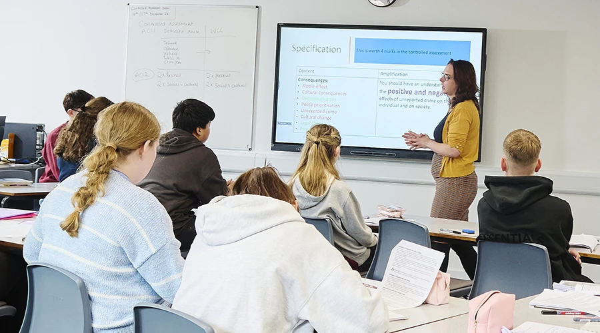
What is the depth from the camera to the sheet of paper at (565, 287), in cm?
231.1
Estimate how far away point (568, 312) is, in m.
1.95
